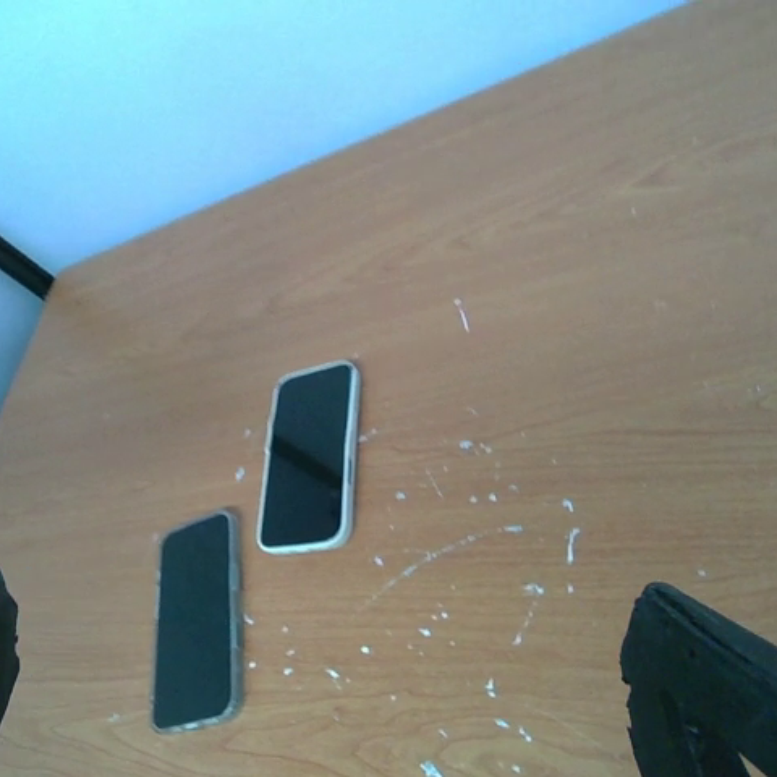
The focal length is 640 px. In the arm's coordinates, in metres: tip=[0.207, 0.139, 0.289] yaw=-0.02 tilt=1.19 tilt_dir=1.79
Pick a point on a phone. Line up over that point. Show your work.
Phone: at (311, 428)
Going straight down, the gripper lands at: (641, 770)
Gap right in the picture ≈ -0.169 m
Gap up in the picture ≈ 0.235 m
Picture right, in the arm's axes = (cos(yaw), sin(yaw)) = (cos(-0.02), sin(-0.02)) = (1.000, -0.020)
Picture up, in the arm's axes = (-sin(yaw), cos(yaw)) = (0.020, 1.000)
Move = gap right × picture right + gap up × picture up = -0.169 × (1.000, -0.020) + 0.235 × (0.020, 1.000) = (-0.164, 0.238) m
Goal = tip + move = (0.207, 0.139) + (-0.164, 0.238) = (0.043, 0.377) m
Distance to move = √((-0.164)² + 0.238²) = 0.289 m
Lined up already (within 0.02 m)? 0.289 ≥ 0.02, so no
